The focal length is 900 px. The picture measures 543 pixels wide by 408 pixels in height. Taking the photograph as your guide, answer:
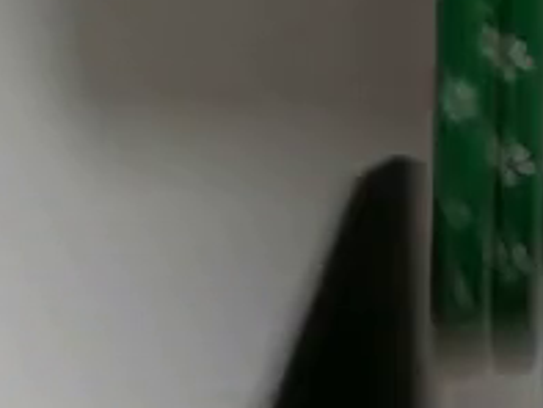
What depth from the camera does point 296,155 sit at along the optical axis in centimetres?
15.5

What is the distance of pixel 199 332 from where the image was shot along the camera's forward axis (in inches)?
6.78

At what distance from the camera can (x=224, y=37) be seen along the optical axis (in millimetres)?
150

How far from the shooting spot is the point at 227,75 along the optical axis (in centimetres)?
15.2

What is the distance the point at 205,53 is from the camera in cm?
15.1
